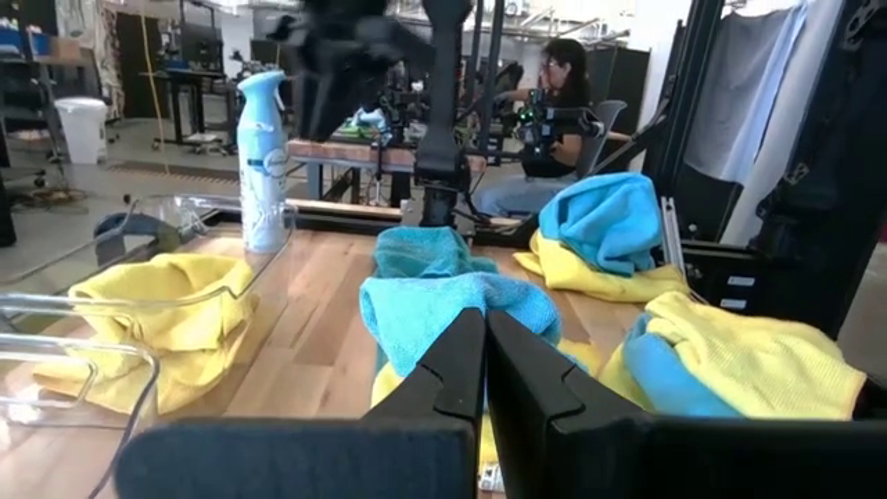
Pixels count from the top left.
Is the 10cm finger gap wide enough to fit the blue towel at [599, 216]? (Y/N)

N

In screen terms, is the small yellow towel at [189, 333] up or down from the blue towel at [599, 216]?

down

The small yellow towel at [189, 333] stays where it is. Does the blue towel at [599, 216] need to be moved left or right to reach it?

left

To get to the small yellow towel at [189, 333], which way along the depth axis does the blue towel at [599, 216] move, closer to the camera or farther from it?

closer

